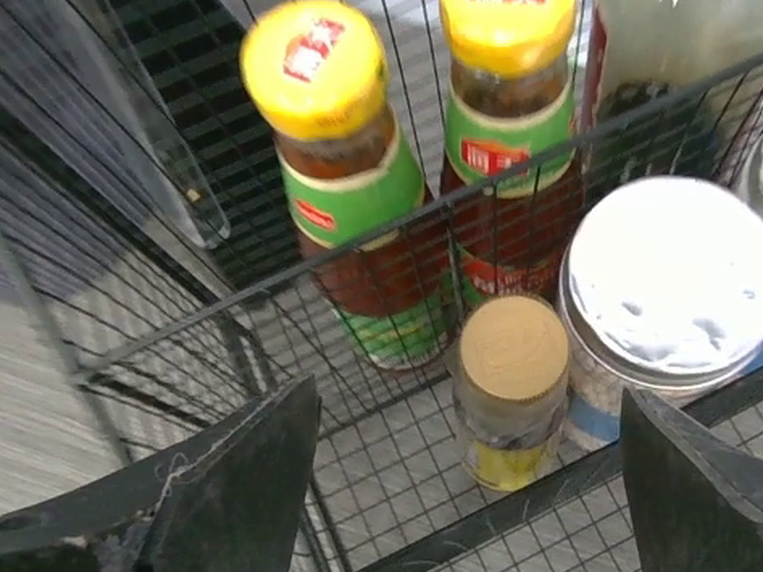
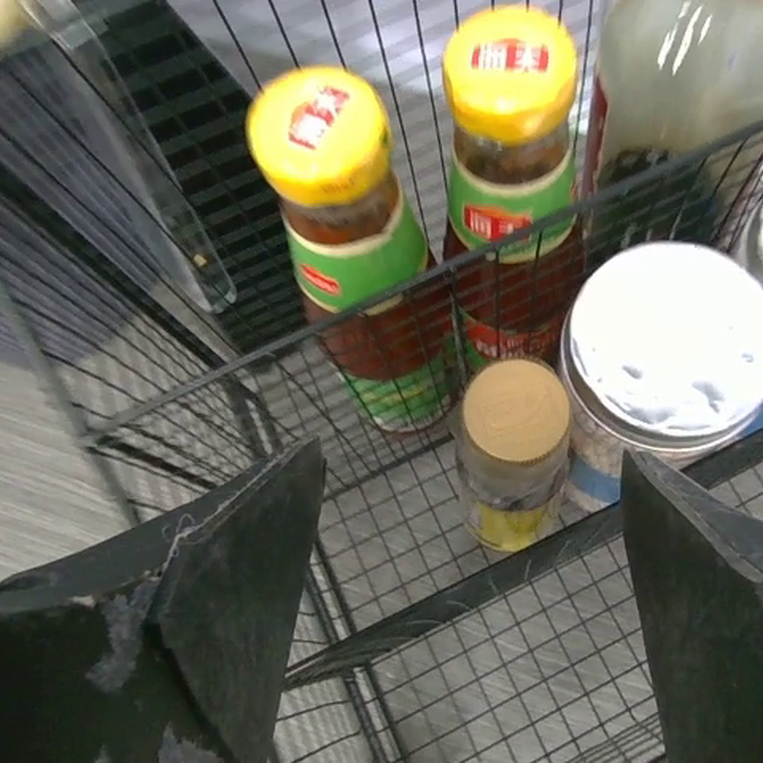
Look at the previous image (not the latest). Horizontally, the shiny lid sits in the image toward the right.
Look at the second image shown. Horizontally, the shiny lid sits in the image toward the right.
